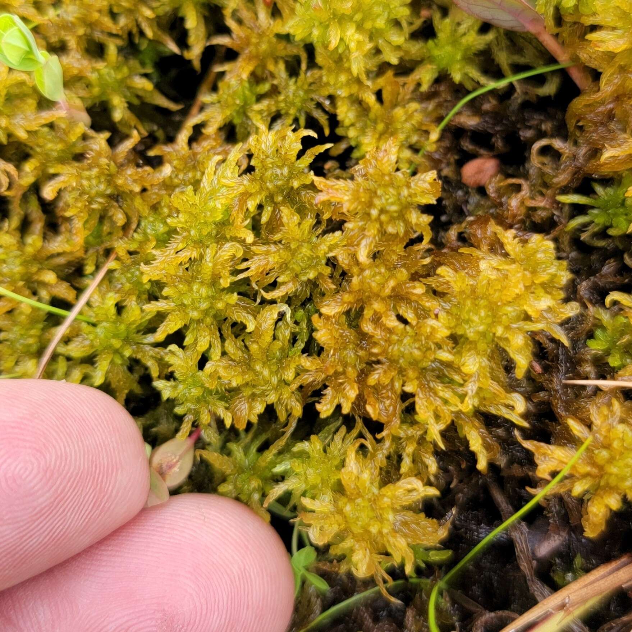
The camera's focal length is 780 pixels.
Q: Can u tell how long the dried twig at (73, 316) is
A: 0.6 in
Q: From this vantage point, how far off is the small green leaf at (50, 78)?
[a] 10.9 in
[b] 2.7 in
[c] 5.4 in
[d] 1.3 in
A: b
